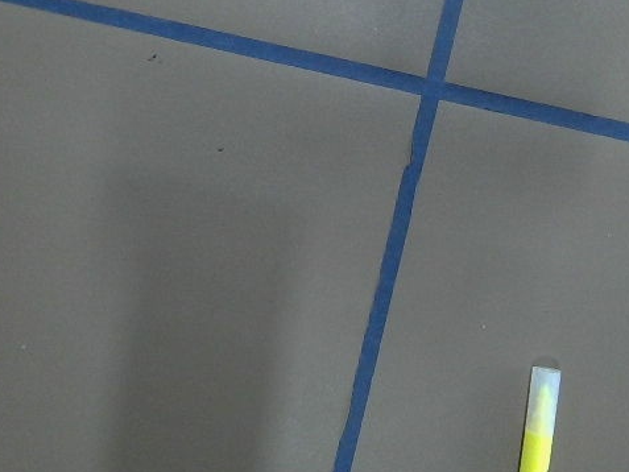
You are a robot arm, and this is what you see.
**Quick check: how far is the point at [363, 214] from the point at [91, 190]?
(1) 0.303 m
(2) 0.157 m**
2

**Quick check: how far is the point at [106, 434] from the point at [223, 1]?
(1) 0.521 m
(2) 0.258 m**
2

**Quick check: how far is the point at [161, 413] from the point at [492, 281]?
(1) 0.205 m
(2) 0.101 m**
1

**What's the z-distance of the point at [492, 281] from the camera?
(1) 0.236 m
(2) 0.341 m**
2

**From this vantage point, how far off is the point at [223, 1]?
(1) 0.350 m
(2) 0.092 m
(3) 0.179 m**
1

